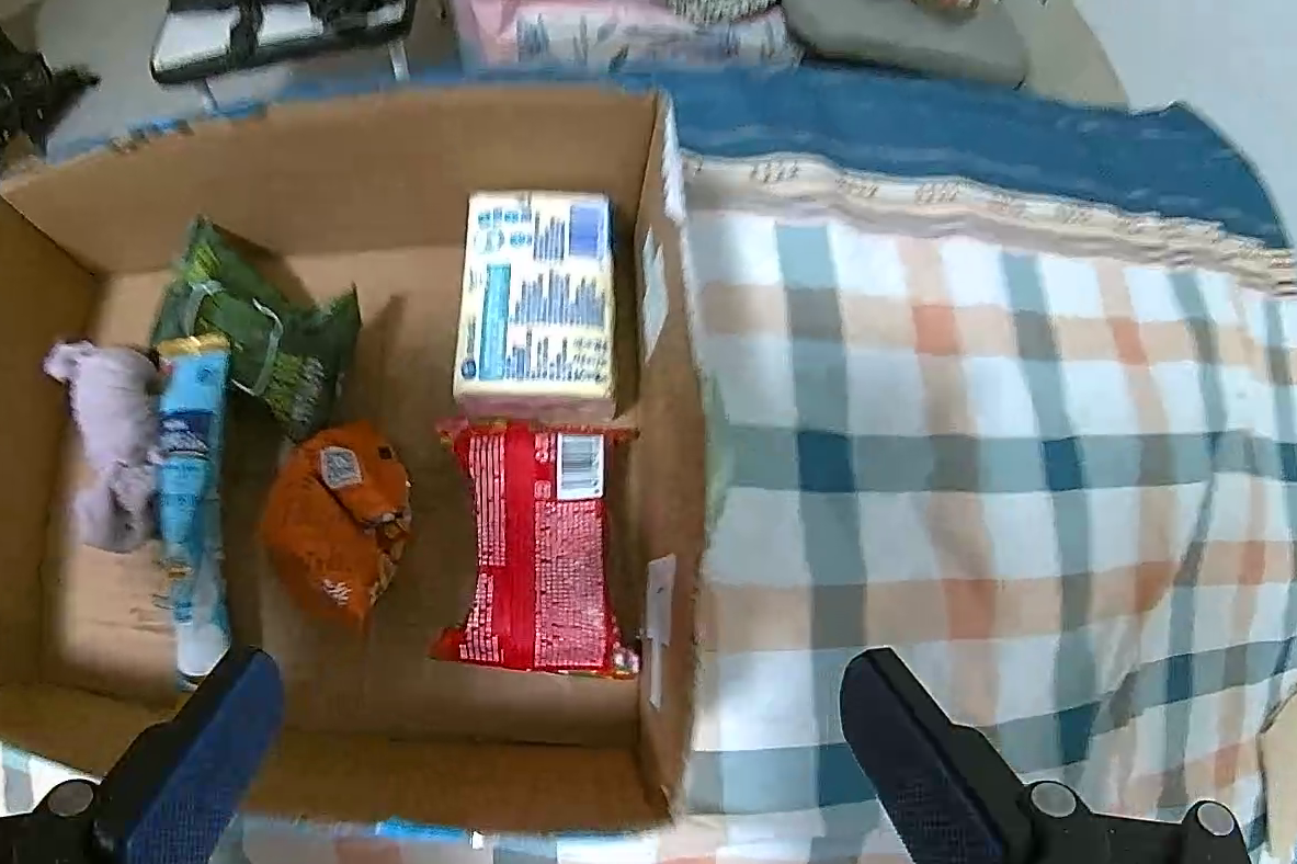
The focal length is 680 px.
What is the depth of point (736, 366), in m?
0.31
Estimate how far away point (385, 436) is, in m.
0.31
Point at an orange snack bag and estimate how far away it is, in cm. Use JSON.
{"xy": [334, 524], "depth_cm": 25.0}
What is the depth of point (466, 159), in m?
0.27
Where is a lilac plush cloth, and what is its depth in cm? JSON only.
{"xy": [115, 385], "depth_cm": 27.2}
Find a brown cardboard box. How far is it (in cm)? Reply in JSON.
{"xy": [36, 637], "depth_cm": 28.0}
